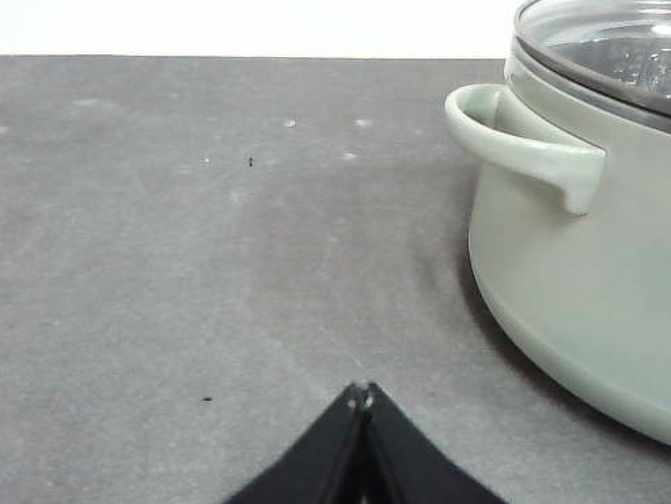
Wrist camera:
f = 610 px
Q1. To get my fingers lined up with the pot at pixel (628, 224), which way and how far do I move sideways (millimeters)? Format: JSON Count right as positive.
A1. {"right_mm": 86}

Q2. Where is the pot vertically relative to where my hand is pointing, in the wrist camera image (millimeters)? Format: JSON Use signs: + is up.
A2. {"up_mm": 18}

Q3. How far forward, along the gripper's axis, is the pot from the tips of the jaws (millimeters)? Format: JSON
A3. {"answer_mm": 79}

